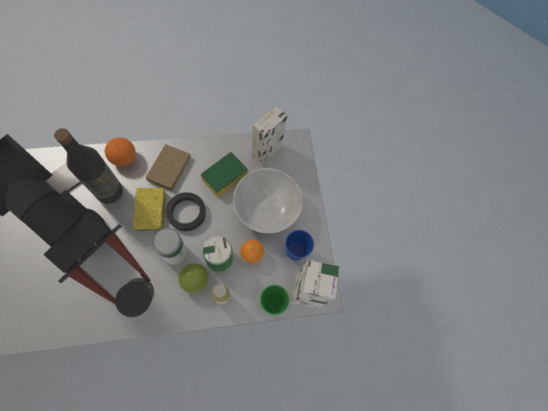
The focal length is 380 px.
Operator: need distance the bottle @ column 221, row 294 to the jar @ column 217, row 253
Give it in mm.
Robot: 99 millimetres.
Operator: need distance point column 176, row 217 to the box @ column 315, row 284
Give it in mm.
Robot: 455 millimetres.
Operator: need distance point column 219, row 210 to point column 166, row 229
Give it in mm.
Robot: 195 millimetres.
